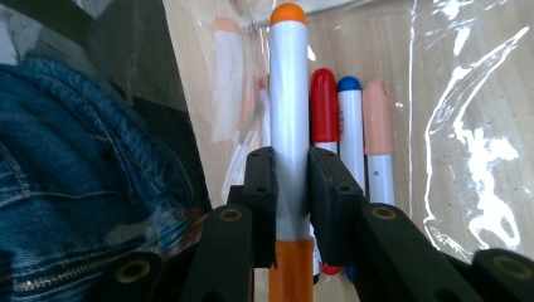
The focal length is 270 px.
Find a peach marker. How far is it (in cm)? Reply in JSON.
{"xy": [378, 118], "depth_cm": 16.7}
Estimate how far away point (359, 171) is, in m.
0.169
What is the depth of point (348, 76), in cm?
18.1
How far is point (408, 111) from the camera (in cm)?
17.6
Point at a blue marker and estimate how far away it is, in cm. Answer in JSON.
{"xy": [349, 118], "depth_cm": 16.7}
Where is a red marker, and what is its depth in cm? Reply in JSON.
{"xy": [325, 105], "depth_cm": 16.9}
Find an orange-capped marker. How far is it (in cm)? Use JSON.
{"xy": [289, 95], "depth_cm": 12.0}
